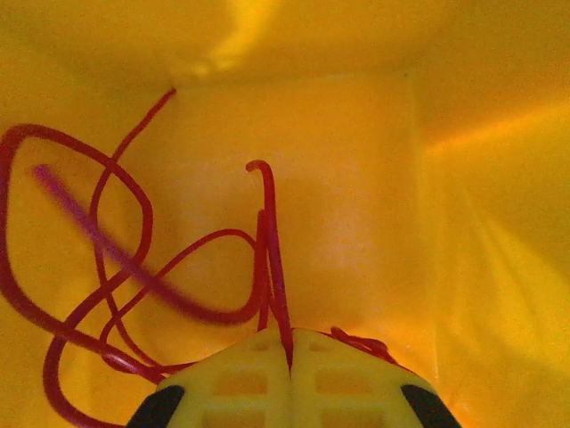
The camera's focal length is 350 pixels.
Question: Is the point at (541, 46) nearer than 10 centimetres to the camera or not? Answer in JSON.
Answer: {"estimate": true}

Question: How much distance separates the camera from the point at (186, 358), in cm? A rough figure will do. Answer in JSON.
Answer: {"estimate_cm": 11}

Question: which of the point at (77, 398) and the point at (439, 205) does the camera see from farther away
Answer in JSON.
Answer: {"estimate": "point at (439, 205)"}

Question: How far is the point at (439, 205) located from the point at (380, 268), in cm? A rough figure will do. Answer in JSON.
Answer: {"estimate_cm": 3}

Question: how far is it the point at (186, 358) to the point at (141, 143)
In cm, please. A rough figure will do. Answer in JSON.
Answer: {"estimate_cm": 7}

Question: From the camera, how far is the point at (204, 341), in cm? A rough figure will do. Answer in JSON.
Answer: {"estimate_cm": 11}

Question: How far apart, point to point, are the point at (77, 398) and the point at (541, 46), in cm? A rough figure will do. Answer in JSON.
Answer: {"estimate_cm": 12}

